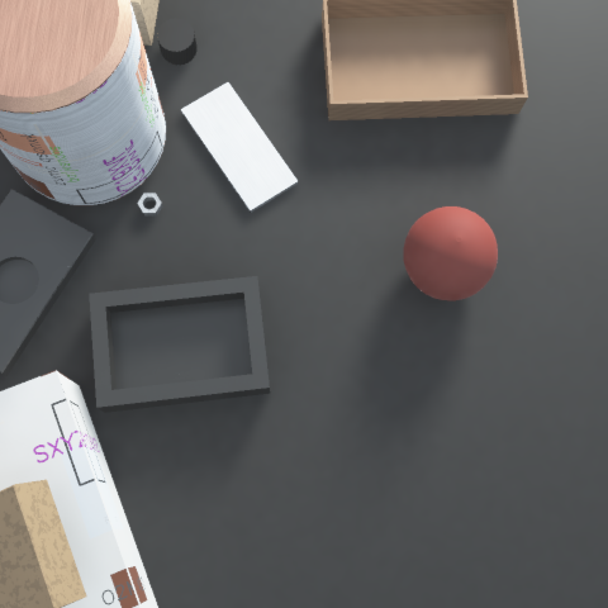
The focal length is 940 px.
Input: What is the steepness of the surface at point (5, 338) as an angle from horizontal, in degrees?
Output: 0 deg.
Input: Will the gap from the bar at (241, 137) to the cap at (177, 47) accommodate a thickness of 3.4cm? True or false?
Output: False.
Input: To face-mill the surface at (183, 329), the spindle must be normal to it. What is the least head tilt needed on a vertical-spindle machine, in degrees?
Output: 0 deg.
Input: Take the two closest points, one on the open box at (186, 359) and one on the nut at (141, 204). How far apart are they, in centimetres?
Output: 3.9cm.
